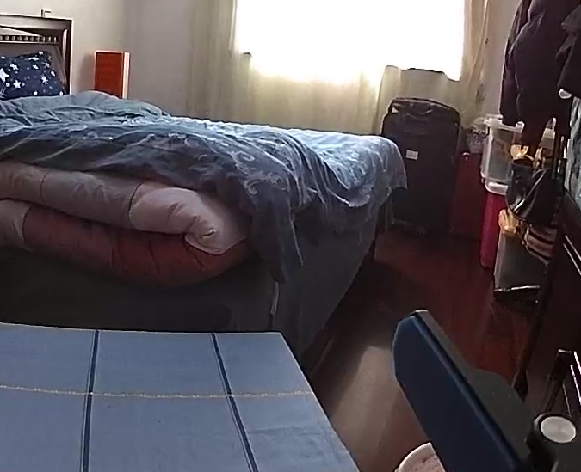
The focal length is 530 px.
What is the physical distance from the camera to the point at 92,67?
130.01 inches

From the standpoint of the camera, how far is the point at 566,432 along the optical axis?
78 mm

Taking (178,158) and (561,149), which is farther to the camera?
(561,149)

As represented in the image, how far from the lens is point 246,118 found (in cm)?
348.3

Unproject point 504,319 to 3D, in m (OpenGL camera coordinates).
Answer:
(0.910, -0.364, -2.080)

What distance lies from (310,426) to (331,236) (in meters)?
0.83

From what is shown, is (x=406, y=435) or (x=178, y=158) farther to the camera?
(x=406, y=435)

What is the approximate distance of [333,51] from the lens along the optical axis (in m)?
3.21

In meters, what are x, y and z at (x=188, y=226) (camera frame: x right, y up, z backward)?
(-0.158, 0.014, -0.806)

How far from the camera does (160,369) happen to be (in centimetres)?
64.6

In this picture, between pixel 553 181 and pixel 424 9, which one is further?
pixel 424 9

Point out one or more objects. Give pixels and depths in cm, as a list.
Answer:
- bed [168,179]: 84.5 cm
- dark suitcase [422,162]: 292.7 cm

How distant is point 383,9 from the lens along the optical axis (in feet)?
10.04

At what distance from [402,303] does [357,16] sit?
1.90 meters

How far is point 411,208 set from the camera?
2989 millimetres

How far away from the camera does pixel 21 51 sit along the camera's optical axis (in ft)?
8.48

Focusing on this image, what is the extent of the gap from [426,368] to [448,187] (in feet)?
9.81

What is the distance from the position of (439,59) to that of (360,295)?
1.68 m
